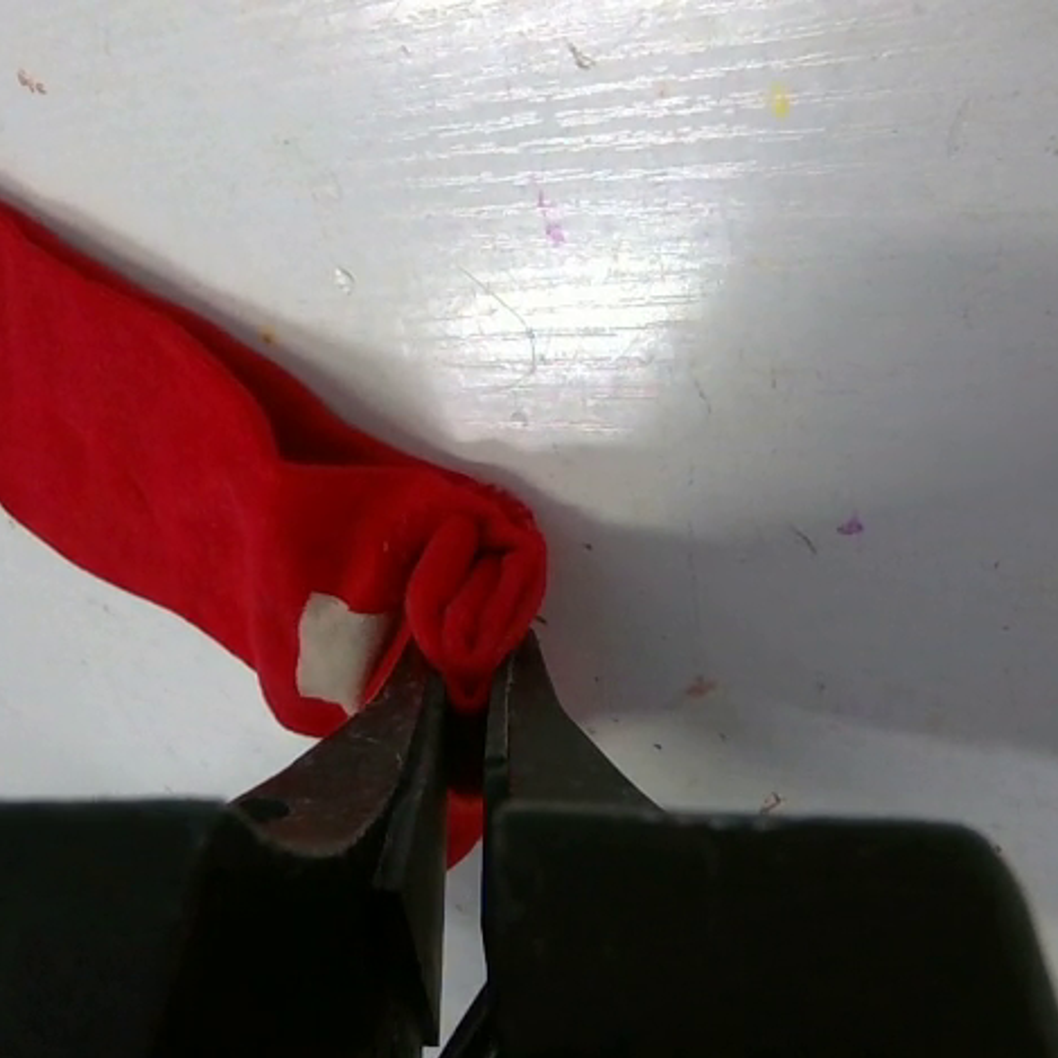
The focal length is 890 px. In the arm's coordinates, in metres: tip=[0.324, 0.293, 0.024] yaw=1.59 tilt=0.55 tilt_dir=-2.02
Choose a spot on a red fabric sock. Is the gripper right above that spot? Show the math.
Red fabric sock: at (179, 468)
Going straight down, the gripper lands at: (511, 607)
Offset right in the picture ≈ -0.063 m
Offset up in the picture ≈ 0.017 m
Picture right, in the arm's axes = (cos(yaw), sin(yaw)) = (cos(1.59), sin(1.59)) = (-0.019, 1.000)
Picture up, in the arm's axes = (-sin(yaw), cos(yaw)) = (-1.000, -0.019)
Move = offset right · picture right + offset up · picture up = -0.063 · (-0.019, 1.000) + 0.017 · (-1.000, -0.019) = (-0.016, -0.063) m
Target = tip + move = (0.324, 0.293) + (-0.016, -0.063) = (0.308, 0.230) m
Distance to move = √((-0.016)² + (-0.063)²) = 0.065 m
Lined up (within 0.02 m)? 0.065 ≥ 0.02, so no
